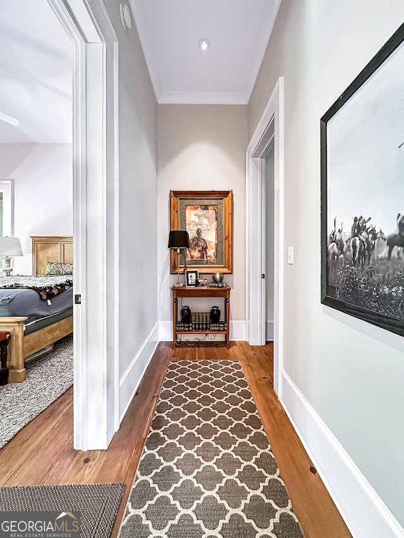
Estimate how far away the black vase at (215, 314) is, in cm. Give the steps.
Edge pixels: (215, 306), (215, 324)
Actual size: about 21.6 cm
Apparent size = 324 - 306 = 18 px
Focal length: about 280 px
Distance = focal length * actual size / apparent size = 280 * 21.6 / 18 = 336.0 cm
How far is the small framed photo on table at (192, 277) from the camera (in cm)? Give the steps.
Edge pixels: (191, 269), (191, 287)
Actual size: about 20.9 cm
Apparent size = 287 - 269 = 18 px
Distance = focal length * actual size / apparent size = 280 * 20.9 / 18 = 325.1 cm
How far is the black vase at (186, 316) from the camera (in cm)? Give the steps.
Edge pixels: (185, 306), (185, 324)
Actual size: about 21.6 cm
Apparent size = 324 - 306 = 18 px
Distance = focal length * actual size / apparent size = 280 * 21.6 / 18 = 336.0 cm
